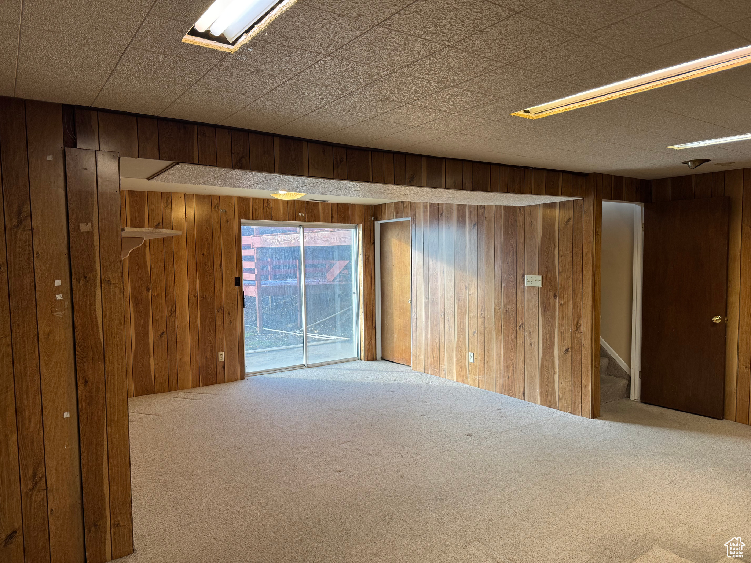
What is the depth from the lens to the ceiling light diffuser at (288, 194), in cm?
458.6
